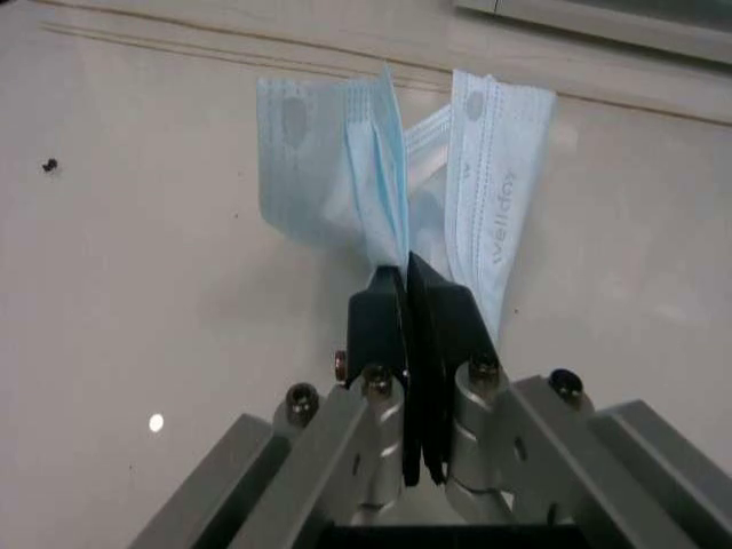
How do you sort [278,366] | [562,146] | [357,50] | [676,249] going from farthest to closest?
[357,50]
[562,146]
[676,249]
[278,366]

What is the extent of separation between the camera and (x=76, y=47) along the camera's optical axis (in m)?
0.218

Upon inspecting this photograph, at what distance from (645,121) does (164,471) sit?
0.819ft

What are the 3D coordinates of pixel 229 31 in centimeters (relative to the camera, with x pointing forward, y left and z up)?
(23.6, 8.5, 12.0)

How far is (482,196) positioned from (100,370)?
13.7 centimetres

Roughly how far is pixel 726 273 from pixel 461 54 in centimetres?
15.9

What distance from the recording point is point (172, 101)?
18.9 cm

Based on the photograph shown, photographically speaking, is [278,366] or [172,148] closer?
[278,366]

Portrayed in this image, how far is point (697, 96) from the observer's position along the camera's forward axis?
8.36 inches

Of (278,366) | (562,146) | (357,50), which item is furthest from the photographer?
(357,50)

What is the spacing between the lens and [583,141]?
185 mm

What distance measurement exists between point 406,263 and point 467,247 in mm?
26

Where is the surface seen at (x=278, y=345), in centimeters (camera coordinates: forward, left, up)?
(11.5, 2.6, -1.5)

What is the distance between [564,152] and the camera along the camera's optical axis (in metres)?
0.180

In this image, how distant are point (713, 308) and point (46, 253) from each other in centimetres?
24.0

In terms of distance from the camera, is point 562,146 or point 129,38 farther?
point 129,38

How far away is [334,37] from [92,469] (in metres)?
0.215

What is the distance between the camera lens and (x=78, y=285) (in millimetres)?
125

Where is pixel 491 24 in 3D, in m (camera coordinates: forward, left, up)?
(0.259, -0.091, 0.135)

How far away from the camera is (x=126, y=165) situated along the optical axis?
0.525 ft

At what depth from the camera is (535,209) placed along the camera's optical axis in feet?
0.514

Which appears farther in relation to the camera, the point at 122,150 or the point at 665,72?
the point at 665,72

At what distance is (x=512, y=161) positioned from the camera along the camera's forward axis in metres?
0.147
